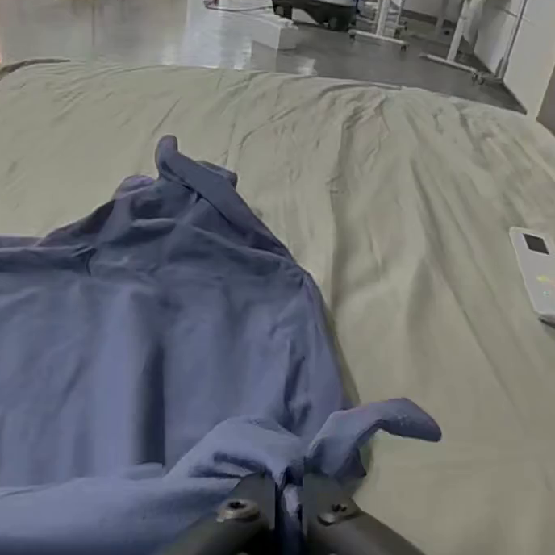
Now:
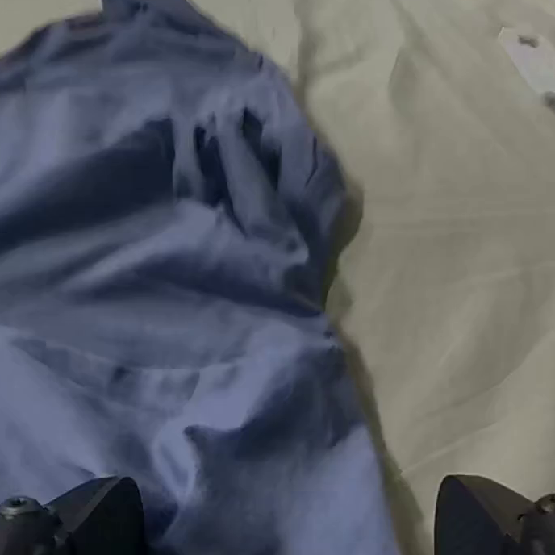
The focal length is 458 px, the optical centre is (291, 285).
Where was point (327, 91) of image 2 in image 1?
[355, 313]
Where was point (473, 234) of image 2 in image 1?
[456, 476]
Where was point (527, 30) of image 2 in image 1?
[536, 224]
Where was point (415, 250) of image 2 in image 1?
[409, 492]
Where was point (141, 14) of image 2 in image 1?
[195, 201]
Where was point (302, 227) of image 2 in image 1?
[322, 471]
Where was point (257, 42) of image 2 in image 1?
[297, 241]
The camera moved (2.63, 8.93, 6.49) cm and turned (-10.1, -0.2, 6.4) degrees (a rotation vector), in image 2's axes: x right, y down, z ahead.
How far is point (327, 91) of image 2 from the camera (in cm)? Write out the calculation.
In image 1: (355, 313)
Lens distortion: too large to triangulate
Estimated depth: about 30.0 cm
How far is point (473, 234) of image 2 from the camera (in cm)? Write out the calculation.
In image 1: (456, 476)
Lens distortion: too large to triangulate
Estimated depth: about 22.4 cm
